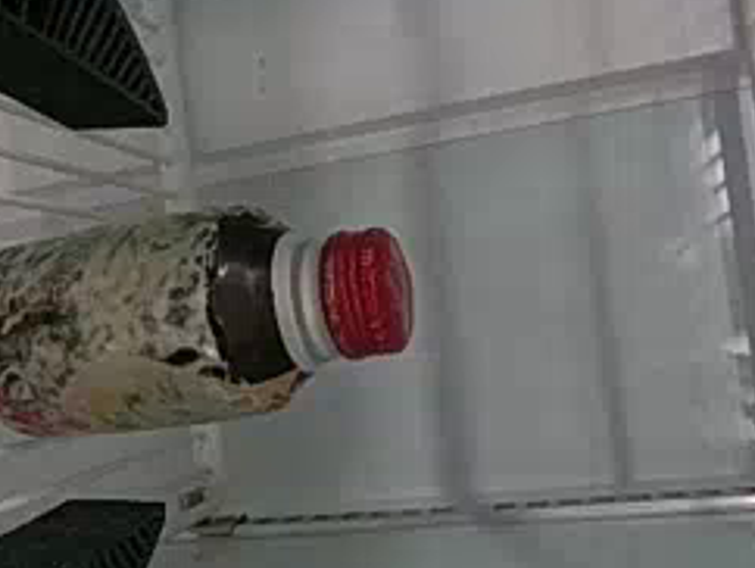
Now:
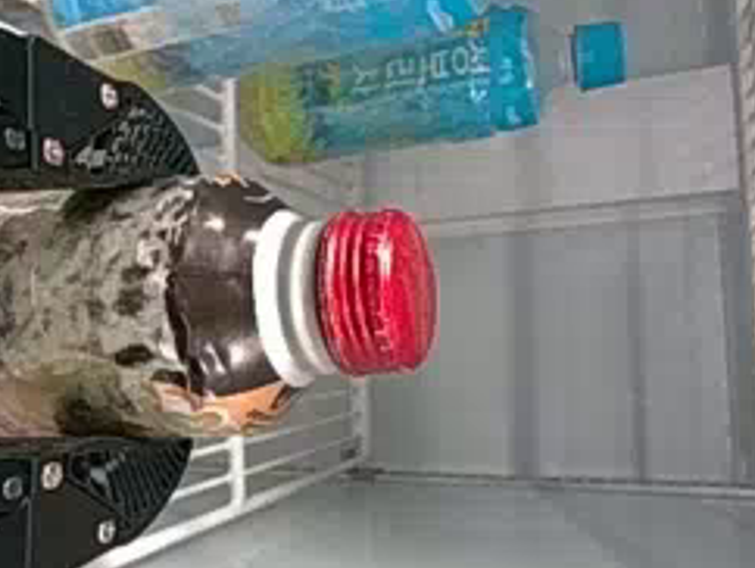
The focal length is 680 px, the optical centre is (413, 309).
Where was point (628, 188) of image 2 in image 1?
[574, 63]
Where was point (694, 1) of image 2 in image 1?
out of view
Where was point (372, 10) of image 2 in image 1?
out of view
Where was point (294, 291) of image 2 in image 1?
moved
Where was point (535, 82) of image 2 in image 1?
out of view
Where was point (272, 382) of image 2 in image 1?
moved
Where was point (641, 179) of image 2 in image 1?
[592, 48]
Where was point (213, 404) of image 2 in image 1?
moved
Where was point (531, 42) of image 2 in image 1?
out of view
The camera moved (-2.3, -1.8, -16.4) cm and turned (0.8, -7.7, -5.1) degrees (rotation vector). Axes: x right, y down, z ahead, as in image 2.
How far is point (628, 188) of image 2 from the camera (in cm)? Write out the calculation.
In image 1: (574, 63)
Lens distortion: small
Corrected for the turn = (574, 63) rotated by (-0.8, 7.7, 5.1) degrees = (695, 83)
Parallax in y = 83 - 188 = -105 px
Pixels from centre = 83 - 309 = -226 px
Depth = (focal length * move down - pixels from centre * move ahead) / parallax = (680 * (-1.8) - (-226) * (-16.4)) / (-105) = (-1224 - 3706.4) / (-105) = -4930.4 / (-105) = 47.0 cm
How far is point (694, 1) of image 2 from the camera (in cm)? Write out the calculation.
In image 1: out of view, so can't triangulate
Estimated depth: about 45.5 cm
